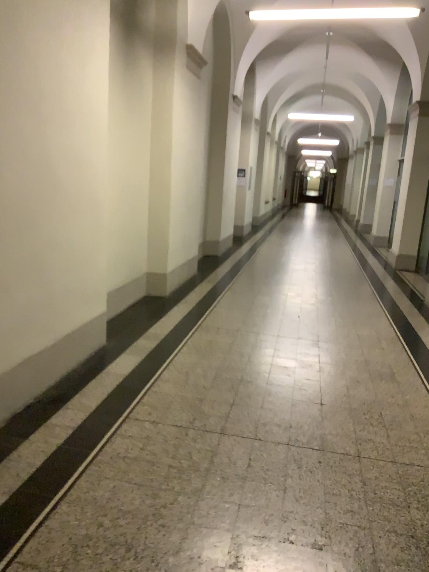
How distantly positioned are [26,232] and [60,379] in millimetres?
1161

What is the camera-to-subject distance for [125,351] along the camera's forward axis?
164 inches

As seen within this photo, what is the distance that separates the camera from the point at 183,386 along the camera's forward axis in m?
3.52

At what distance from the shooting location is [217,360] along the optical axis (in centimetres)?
407

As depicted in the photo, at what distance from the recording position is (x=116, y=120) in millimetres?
4613

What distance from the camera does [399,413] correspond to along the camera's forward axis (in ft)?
10.8

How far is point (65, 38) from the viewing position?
3072 mm

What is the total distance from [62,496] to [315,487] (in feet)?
4.08

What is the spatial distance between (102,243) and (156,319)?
112 cm

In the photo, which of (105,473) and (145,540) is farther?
(105,473)

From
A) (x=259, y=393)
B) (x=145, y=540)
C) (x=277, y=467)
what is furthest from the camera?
(x=259, y=393)

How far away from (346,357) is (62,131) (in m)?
2.97

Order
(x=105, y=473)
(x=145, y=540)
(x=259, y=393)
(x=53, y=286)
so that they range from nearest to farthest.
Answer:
1. (x=145, y=540)
2. (x=105, y=473)
3. (x=53, y=286)
4. (x=259, y=393)

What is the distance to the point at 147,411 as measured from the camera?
10.2 ft

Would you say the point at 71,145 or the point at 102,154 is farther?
the point at 102,154

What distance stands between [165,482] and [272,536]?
598 millimetres

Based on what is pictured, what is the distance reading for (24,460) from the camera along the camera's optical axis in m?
2.49

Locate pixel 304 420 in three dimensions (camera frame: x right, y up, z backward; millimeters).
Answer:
(590, -918, -3125)

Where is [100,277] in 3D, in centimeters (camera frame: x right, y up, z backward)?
(-97, 2, -410)

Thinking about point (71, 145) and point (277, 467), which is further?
point (71, 145)

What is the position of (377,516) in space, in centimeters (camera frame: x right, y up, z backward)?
(78, -112, -226)

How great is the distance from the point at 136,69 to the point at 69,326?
278 centimetres

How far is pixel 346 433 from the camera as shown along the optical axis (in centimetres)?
299
